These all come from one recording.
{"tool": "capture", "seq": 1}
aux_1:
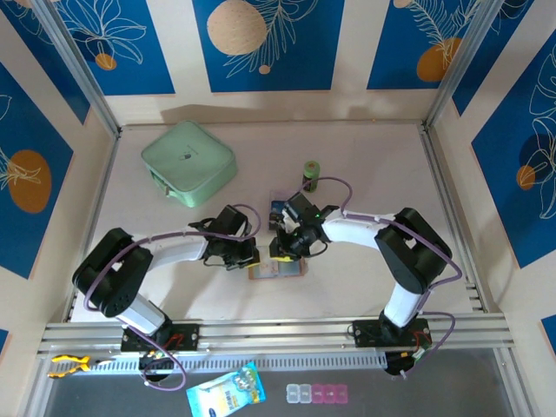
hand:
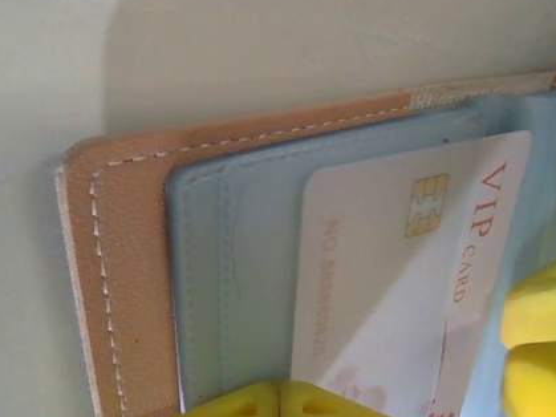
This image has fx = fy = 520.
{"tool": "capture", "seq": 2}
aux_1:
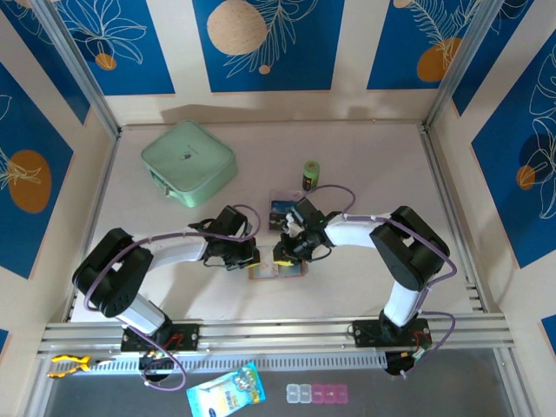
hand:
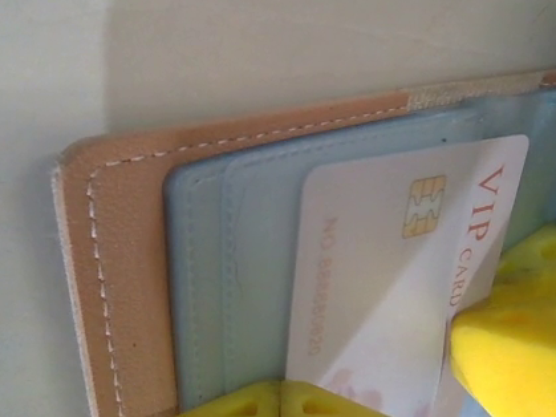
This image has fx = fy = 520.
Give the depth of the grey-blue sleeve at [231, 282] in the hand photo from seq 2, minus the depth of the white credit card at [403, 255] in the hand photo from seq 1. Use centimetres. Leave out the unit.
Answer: -2.0
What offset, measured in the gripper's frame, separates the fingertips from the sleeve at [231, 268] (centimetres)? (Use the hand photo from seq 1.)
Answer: left 0.8, up 3.0, back 0.0
